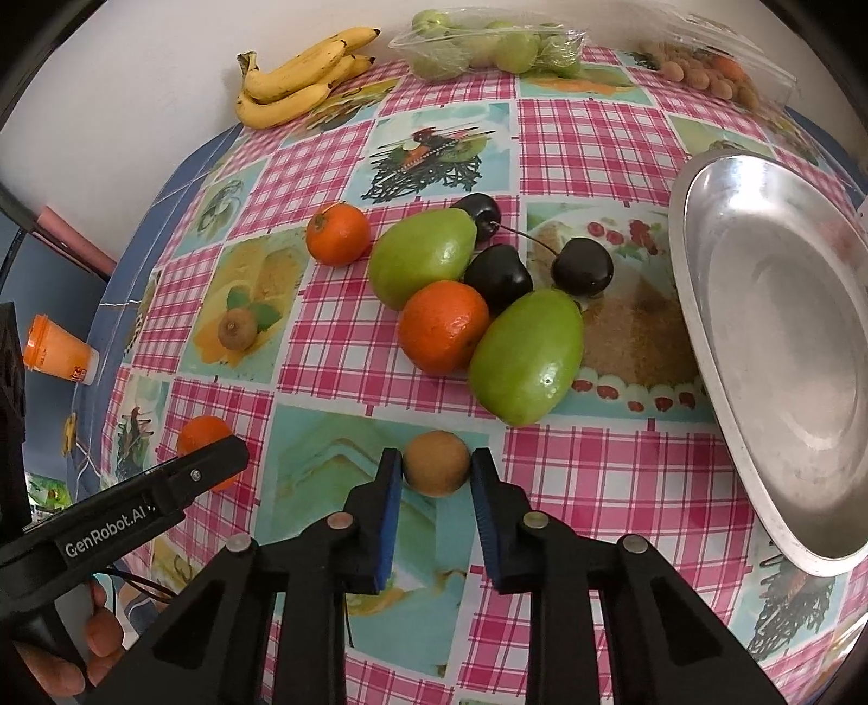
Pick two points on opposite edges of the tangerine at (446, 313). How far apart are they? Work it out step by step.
Physical size ~ 3.6 cm
Edge pixels: (418, 368), (462, 283)
Size in the image = sqrt((462 - 418)**2 + (368 - 283)**2) = 96 px
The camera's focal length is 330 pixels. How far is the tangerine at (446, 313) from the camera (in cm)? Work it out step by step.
Distance = focal length * physical size / size in the image = 330 * 3.6 / 96 = 12.4 cm
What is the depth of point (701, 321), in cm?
8.7
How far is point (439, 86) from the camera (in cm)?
22.8
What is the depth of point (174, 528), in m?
0.162
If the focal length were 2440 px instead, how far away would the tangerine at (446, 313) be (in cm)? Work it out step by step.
Distance = focal length * physical size / size in the image = 2440 * 3.6 / 96 = 91.5 cm
